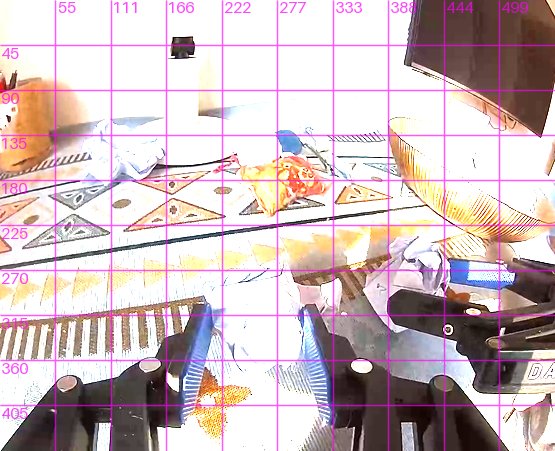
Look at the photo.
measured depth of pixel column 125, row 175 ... 27.4 centimeters
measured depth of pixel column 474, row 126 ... 54.0 centimeters
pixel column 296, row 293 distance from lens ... 11.9 centimeters
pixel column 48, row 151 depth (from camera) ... 29.6 centimeters
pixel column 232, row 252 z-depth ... 20.4 centimeters
